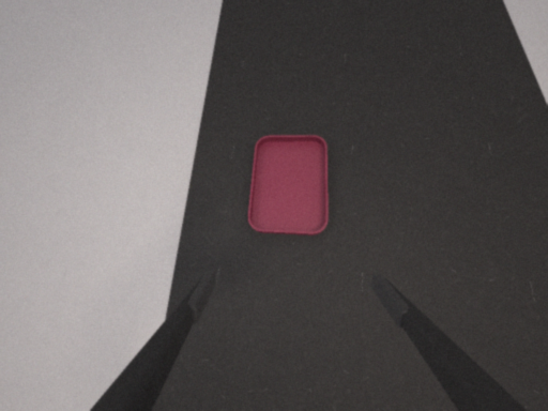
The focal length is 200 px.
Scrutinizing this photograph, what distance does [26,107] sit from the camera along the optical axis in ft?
5.439

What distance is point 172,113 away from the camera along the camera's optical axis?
1475 millimetres

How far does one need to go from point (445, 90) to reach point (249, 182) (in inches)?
19.64

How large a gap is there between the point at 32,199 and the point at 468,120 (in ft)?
7.570

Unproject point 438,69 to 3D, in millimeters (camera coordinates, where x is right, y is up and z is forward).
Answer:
(395, 328, 479)

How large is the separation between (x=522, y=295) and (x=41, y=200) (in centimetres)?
227.9

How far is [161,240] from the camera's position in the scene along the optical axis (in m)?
1.199

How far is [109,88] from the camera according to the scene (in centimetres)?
162.2

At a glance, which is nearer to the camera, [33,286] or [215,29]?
[33,286]

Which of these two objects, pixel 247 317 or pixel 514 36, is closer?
pixel 247 317

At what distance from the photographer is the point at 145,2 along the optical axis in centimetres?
191.0

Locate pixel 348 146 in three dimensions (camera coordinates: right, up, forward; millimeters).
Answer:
(166, 133, 444)

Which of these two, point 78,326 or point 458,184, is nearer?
point 458,184

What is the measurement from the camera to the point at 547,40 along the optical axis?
1325 mm

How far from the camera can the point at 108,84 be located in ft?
5.372

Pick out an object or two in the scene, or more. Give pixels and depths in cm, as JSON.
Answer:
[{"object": "tray", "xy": [289, 185], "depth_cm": 42.8}]

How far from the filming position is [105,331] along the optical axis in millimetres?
1082

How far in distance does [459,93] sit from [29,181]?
2392mm
